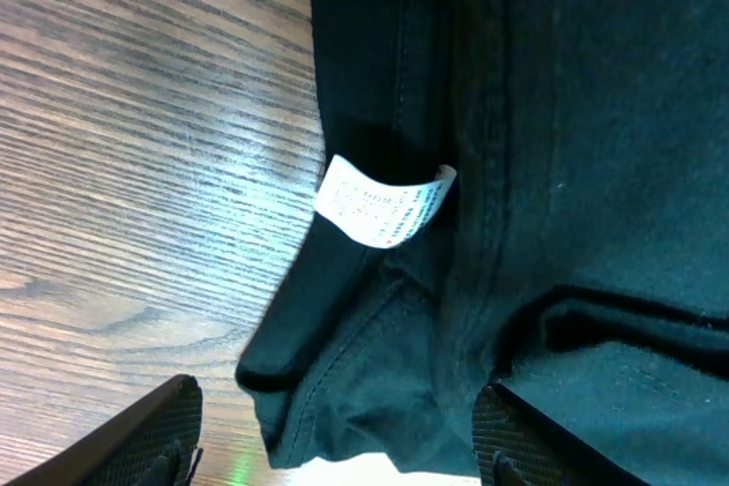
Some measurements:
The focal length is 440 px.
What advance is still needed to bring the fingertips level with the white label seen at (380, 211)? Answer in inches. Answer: 1.2 in
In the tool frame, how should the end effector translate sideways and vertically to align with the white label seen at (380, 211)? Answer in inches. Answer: 0.4 in right / 1.2 in up
